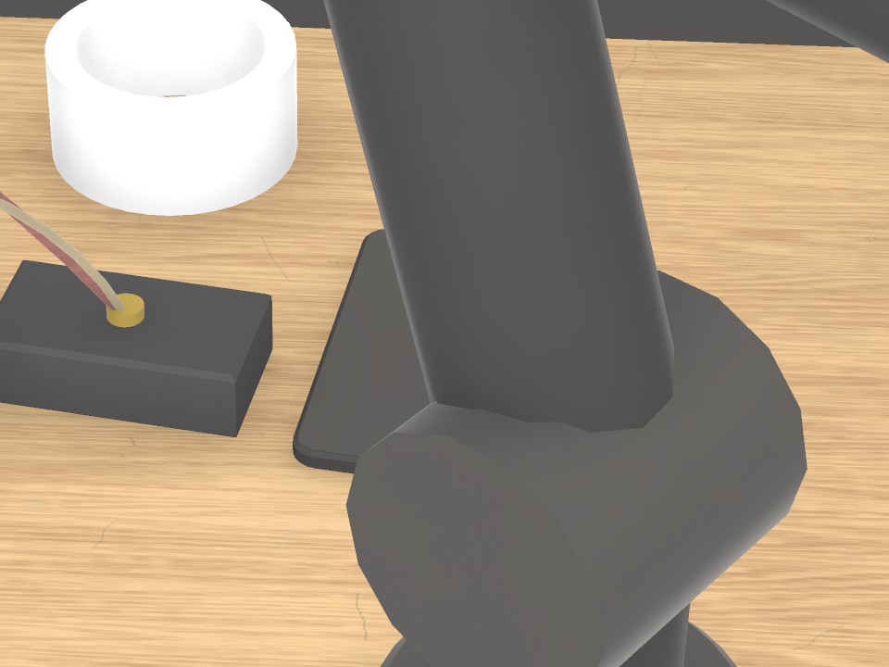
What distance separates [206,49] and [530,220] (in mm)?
465

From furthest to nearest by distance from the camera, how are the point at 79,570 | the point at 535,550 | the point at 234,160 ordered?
1. the point at 234,160
2. the point at 79,570
3. the point at 535,550

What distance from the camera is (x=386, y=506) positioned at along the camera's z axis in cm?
77.7

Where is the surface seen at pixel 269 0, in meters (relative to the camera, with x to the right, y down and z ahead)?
(-0.155, -0.294, 2.464)

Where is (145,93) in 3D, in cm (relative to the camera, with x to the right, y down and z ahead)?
(-12.6, -10.1, 117.6)

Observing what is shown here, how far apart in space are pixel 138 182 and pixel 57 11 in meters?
1.374

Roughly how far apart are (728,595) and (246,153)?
0.288 meters

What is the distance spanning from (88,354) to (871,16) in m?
0.437

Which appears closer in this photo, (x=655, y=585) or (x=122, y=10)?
(x=655, y=585)

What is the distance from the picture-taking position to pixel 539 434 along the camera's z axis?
74.6 cm

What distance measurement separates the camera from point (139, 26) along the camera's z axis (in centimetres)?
115.5

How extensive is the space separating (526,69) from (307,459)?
306 millimetres

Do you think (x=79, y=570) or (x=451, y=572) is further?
(x=79, y=570)

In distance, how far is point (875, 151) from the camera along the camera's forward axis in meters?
1.159

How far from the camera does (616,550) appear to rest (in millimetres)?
741

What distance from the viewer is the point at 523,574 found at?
29.58 inches

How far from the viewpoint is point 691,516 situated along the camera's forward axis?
2.503 ft

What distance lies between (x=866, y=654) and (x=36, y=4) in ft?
5.428

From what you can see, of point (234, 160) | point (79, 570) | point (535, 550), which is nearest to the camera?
point (535, 550)

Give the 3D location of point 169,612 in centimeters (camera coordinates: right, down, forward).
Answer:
(-9.2, 9.3, 93.0)

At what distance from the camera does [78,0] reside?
2456 millimetres

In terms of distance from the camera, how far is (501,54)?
27.76 inches
